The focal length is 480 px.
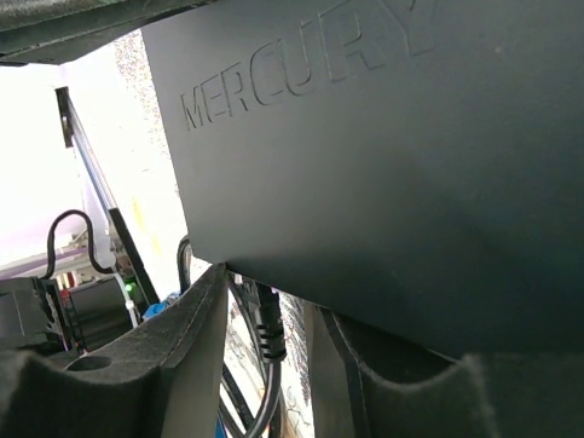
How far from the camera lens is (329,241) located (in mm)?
96

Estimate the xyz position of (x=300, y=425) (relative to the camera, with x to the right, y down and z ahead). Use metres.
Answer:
(0.003, 0.085, 0.197)

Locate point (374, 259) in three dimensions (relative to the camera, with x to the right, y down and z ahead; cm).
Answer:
(1.5, 0.7, 8.5)

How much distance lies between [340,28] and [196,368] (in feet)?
0.20

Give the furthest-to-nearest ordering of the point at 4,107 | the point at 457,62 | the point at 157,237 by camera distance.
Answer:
the point at 4,107
the point at 157,237
the point at 457,62

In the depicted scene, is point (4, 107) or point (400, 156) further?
point (4, 107)

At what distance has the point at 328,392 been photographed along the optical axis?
88mm

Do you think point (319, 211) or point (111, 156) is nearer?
point (319, 211)

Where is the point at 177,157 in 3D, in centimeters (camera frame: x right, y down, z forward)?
(-3.9, -2.1, 16.1)

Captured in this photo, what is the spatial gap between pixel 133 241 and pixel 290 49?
380 mm

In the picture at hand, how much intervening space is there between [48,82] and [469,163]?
2.007ft

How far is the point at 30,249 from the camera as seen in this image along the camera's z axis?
72.4cm

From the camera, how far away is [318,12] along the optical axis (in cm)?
7.9

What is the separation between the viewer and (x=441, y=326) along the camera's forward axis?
7.6 cm

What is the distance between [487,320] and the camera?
2.66 inches

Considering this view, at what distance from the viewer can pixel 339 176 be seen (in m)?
0.09

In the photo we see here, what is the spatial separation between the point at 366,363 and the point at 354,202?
28 millimetres

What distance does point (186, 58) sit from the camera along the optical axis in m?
0.13

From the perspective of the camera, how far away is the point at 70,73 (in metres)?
0.50

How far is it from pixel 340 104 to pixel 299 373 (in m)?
0.13

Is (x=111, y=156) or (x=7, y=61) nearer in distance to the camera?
(x=7, y=61)

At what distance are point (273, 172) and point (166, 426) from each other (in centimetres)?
6.1

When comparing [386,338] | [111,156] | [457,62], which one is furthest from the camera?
[111,156]
